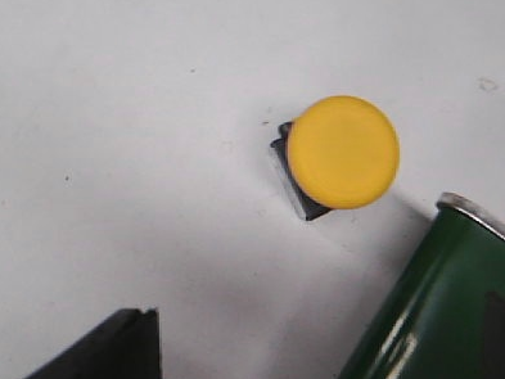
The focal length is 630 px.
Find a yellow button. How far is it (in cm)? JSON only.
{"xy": [343, 147], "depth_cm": 21.0}
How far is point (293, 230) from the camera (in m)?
0.281
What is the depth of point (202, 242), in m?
0.275
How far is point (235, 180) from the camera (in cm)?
27.9
